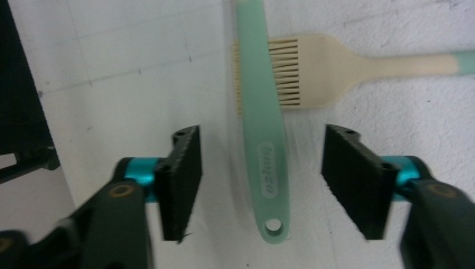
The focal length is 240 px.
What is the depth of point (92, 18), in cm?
10.8
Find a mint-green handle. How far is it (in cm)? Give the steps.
Location: (262, 123)
Edges: (244, 122), (282, 119)
Span in the image = √((282 − 244)² + (122 − 119)²) = 38 px
Physical span ≈ 1.7 cm
Depth = focal length × physical span ÷ span in the image = 240 × 1.7 ÷ 38 = 10.7 cm
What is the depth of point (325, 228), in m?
0.118
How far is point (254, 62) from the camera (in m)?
0.104
